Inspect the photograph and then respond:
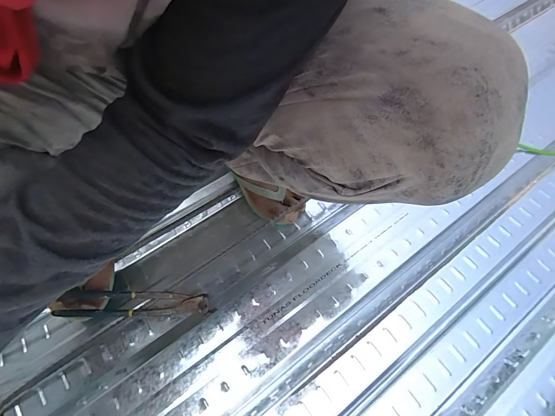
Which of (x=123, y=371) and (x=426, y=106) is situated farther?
(x=123, y=371)

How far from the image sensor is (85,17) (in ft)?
0.61

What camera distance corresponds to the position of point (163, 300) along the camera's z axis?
0.49 metres

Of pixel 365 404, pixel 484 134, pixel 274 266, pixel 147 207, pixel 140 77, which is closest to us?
pixel 484 134

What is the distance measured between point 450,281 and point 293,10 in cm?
52.5

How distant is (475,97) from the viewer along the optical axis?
0.18 metres

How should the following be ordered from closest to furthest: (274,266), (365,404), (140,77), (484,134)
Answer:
(484,134), (140,77), (365,404), (274,266)

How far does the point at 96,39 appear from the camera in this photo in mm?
200

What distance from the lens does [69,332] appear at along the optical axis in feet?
1.70

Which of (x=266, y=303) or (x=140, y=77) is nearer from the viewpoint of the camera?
(x=140, y=77)

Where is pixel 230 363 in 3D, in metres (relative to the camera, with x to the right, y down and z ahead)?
(-0.067, 0.223, 0.447)

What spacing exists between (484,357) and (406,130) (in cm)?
47.1

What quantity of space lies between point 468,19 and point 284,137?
14.3cm

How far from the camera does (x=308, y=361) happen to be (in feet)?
1.56

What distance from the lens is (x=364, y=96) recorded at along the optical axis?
0.694ft

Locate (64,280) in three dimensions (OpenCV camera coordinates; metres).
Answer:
(-0.154, 0.052, 0.226)

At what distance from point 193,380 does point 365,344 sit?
26.6cm

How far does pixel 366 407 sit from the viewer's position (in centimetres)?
45.8

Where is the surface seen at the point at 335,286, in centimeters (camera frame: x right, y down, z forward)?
(9.3, 12.6, 50.0)

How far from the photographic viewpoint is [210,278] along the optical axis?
562 millimetres

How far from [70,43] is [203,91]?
0.300ft

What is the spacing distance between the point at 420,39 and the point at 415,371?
0.47 m

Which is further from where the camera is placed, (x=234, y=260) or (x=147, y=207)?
(x=234, y=260)
